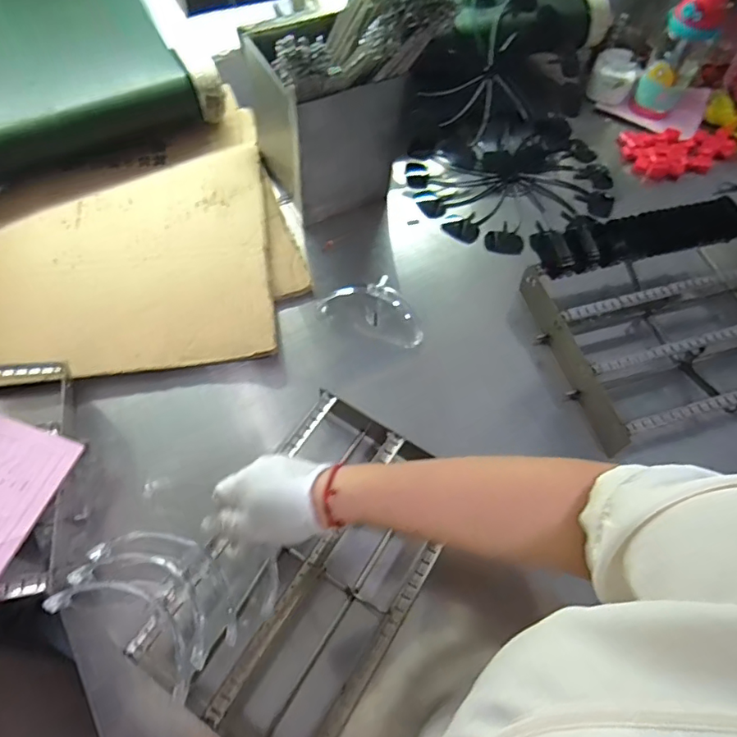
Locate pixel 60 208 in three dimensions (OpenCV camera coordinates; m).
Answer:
(-0.431, -0.223, 0.729)

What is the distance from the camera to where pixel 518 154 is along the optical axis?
862mm

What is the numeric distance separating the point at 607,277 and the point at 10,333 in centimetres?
80.6

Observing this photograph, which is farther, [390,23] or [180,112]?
[180,112]

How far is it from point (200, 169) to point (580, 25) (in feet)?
2.234

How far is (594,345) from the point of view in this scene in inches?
31.96

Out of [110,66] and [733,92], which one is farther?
[733,92]

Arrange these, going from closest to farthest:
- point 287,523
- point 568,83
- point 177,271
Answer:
point 287,523 → point 177,271 → point 568,83

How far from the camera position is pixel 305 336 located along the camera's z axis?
2.290ft

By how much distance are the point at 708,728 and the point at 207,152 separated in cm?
84.3

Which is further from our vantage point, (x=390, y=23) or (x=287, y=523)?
(x=390, y=23)

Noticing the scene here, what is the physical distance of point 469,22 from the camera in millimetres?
818

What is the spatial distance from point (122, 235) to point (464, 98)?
0.575m

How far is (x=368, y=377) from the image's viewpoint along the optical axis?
0.717m

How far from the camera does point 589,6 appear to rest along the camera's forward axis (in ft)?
2.853

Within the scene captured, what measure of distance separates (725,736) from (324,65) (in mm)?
583

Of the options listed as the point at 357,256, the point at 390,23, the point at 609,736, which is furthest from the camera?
the point at 357,256

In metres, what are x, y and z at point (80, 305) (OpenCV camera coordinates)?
(-0.363, -0.079, 0.656)

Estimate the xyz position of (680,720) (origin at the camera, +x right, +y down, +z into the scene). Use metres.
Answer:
(0.119, 0.134, 0.199)

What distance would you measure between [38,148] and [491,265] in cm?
66.0

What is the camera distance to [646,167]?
2.787 ft

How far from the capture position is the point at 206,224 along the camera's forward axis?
0.733 meters

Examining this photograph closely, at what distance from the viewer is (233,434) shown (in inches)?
25.99
